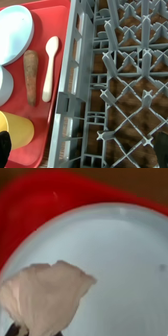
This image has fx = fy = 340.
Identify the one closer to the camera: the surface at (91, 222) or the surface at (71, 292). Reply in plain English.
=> the surface at (71, 292)
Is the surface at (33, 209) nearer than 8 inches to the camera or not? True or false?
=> false
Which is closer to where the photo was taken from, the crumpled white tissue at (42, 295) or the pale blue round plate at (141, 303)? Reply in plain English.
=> The crumpled white tissue is nearer.
